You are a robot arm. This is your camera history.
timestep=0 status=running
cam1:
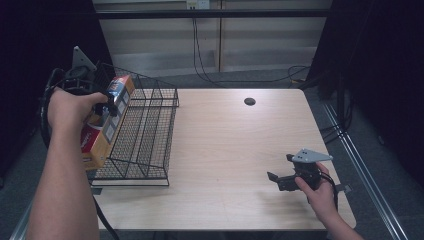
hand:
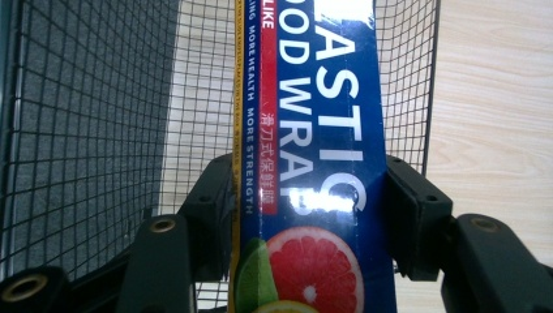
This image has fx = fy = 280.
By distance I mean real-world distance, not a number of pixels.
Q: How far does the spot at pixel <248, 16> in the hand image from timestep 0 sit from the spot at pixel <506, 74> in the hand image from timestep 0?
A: A straight line from the spot at pixel <506, 74> in the hand image from timestep 0 to the spot at pixel <248, 16> in the hand image from timestep 0 would be 0.443 m long.
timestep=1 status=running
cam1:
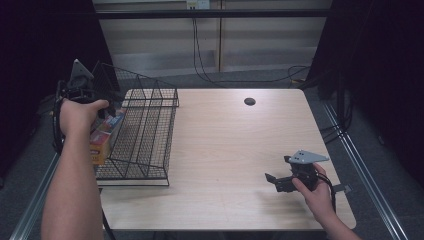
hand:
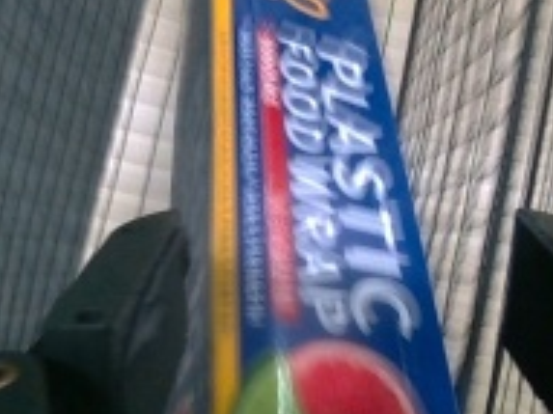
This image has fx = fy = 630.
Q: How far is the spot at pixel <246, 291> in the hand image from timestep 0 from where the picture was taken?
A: The camera's distance to the spot at pixel <246, 291> in the hand image from timestep 0 comes out to 0.075 m.
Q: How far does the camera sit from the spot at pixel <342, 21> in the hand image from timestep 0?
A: From the lens, the spot at pixel <342, 21> in the hand image from timestep 0 is about 0.097 m away.
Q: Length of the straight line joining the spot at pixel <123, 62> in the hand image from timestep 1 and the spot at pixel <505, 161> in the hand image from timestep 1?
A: The Euclidean distance from the spot at pixel <123, 62> in the hand image from timestep 1 to the spot at pixel <505, 161> in the hand image from timestep 1 measures 0.198 m.
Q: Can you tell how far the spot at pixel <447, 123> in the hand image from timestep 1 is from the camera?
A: By my estimate, the spot at pixel <447, 123> in the hand image from timestep 1 is 0.322 m from the camera.
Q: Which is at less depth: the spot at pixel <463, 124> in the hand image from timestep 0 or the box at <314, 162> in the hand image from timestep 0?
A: Comparing the spot at pixel <463, 124> in the hand image from timestep 0 and the box at <314, 162> in the hand image from timestep 0, the smaller distance from the camera belongs to the box at <314, 162> in the hand image from timestep 0.
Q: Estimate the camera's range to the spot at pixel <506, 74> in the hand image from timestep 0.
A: The estimated depth of the spot at pixel <506, 74> in the hand image from timestep 0 from the camera is 0.386 m.
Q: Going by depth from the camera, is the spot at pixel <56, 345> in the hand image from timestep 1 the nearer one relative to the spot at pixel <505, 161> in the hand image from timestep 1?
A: Yes
